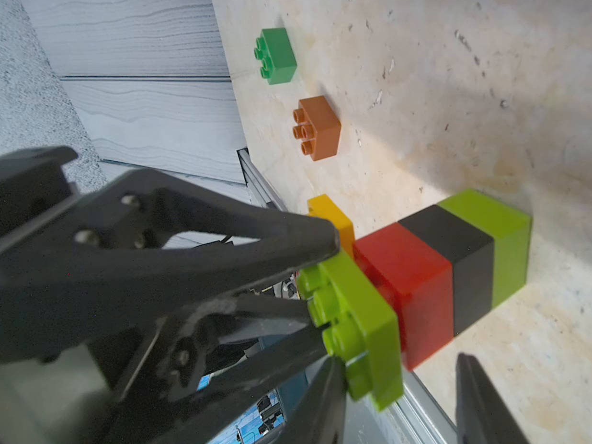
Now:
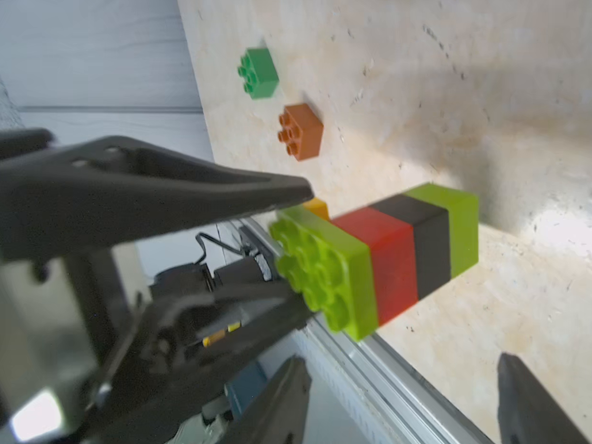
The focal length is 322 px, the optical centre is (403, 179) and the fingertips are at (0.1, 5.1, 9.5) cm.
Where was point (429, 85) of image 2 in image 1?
[459, 105]
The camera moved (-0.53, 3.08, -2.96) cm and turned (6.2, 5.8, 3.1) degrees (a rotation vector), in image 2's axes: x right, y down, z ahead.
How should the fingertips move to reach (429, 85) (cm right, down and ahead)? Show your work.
Same point in image 1: (459, 105)
Lens distortion: small
Corrected for the turn = (459, 105) rotated by (-6.2, -5.8, -3.1) degrees = (422, 140)
Shift in y = 140 − 85 = 55 px
Pixels from centre = 140 − 179 = -39 px
Depth = (focal length × move down − pixels from centre × move ahead) ÷ shift = (322 × 3.08 − (-39) × (-2.96)) ÷ 55 = (991.76 − 115.44) ÷ 55 = 876.32 ÷ 55 = 15.9 cm
Right of the camera ≈ 1.3 cm
Down from the camera ≈ -4.4 cm
Offset = (right, down, depth) − fingertips = (1.3, -4.4, 15.9) − (0.1, 5.1, 9.5) = (1.2, -9.5, 6.4) cm
Would closing now pinch that exact spot? no
